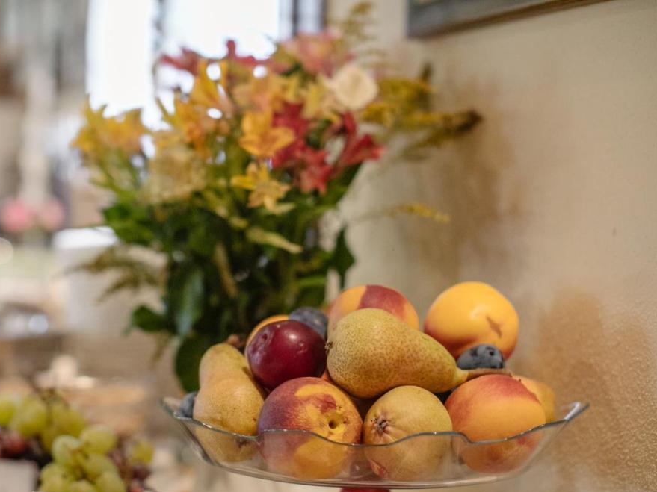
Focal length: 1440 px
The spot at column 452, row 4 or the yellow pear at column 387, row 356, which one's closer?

yellow pear at column 387, row 356

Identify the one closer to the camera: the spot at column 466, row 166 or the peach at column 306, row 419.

peach at column 306, row 419

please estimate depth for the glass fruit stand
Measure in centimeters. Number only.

101.6

